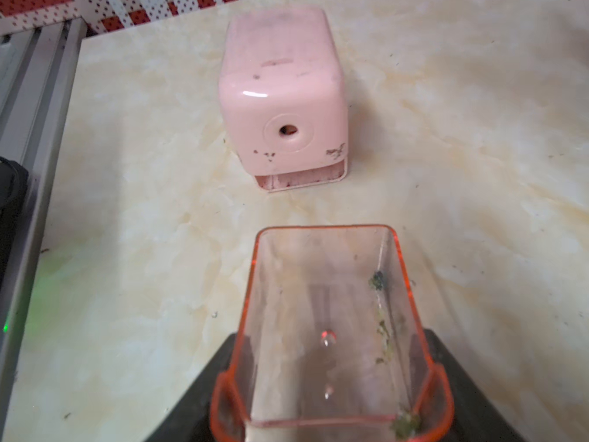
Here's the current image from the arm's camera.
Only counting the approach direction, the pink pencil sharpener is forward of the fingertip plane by 6 cm.
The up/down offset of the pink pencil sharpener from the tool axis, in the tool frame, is 7 cm up.
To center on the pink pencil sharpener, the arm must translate left.
